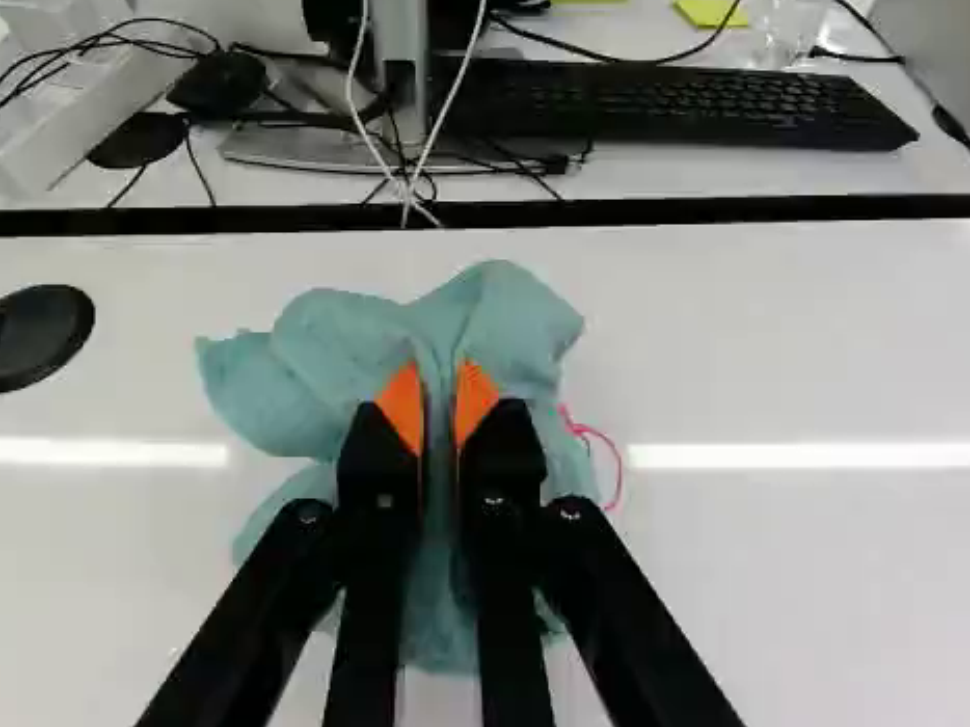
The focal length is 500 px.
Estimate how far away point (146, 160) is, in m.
0.45
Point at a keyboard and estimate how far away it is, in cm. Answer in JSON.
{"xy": [547, 100], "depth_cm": 45.1}
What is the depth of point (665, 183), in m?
0.43
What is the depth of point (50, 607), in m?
0.24
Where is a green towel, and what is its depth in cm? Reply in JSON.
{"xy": [287, 387], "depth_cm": 20.1}
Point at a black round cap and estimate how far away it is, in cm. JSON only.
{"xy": [34, 329], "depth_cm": 34.2}
